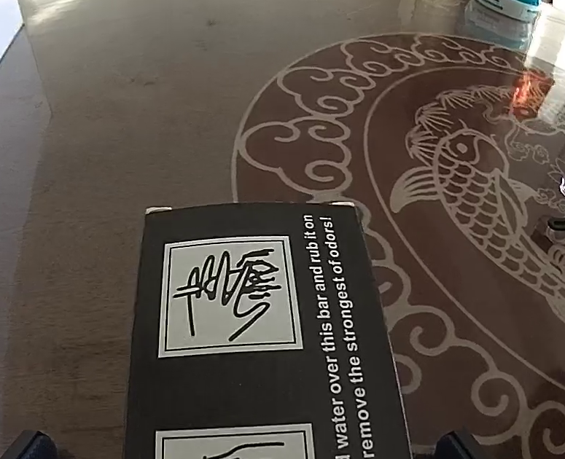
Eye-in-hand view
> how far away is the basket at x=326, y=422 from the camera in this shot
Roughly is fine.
No basket in view, so I can't say.
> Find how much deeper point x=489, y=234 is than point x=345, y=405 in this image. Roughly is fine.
Roughly 7 cm
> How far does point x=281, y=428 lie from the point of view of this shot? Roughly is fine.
Roughly 8 cm
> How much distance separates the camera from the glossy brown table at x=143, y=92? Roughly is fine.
Roughly 21 cm
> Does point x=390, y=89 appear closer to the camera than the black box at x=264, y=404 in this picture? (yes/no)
No
